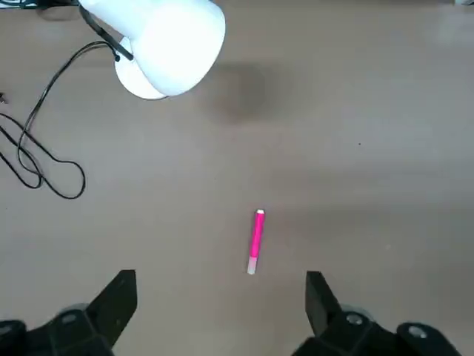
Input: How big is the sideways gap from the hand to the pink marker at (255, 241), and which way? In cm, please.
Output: 3.7 to the right
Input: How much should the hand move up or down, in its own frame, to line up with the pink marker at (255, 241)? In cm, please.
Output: 12.2 down
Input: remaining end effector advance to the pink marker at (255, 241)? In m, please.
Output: 0.413
